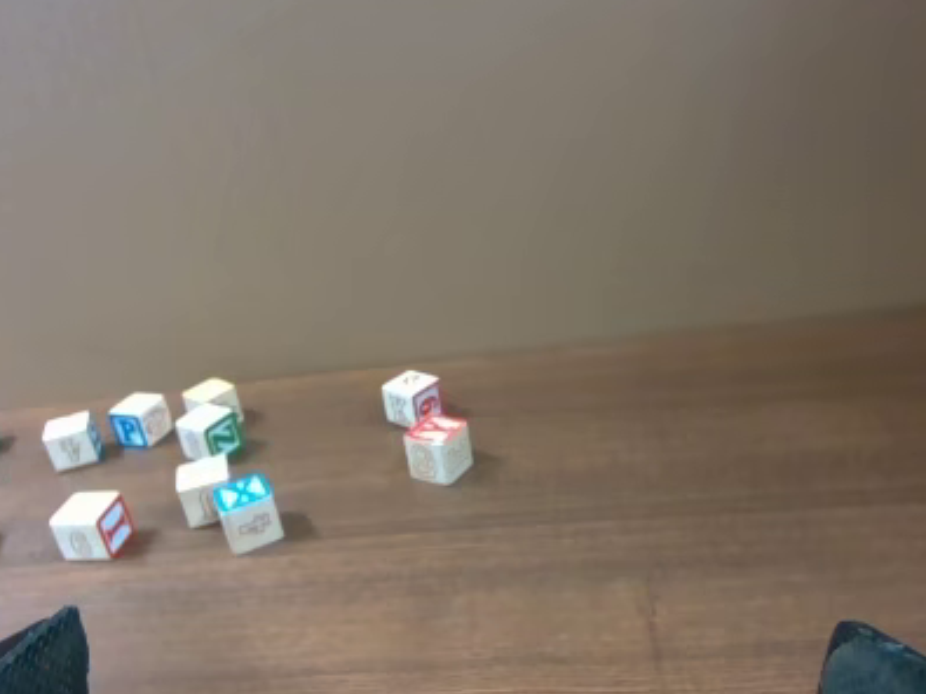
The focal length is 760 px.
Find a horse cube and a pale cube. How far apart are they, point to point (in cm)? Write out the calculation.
Horse cube: at (244, 498), depth ≈ 42.6 cm
Pale cube: at (198, 474), depth ≈ 46.1 cm
Difference in the image plane ≈ 3.9 cm
Depth difference = 46.1 - 42.6 = 3.5 cm
Total distance = √(difference in the image plane² + depth difference²) = √(3.9² + 3.5²) = 5.2 cm
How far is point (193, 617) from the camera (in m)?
0.388
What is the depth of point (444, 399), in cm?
56.9
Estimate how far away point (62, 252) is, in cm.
60.7
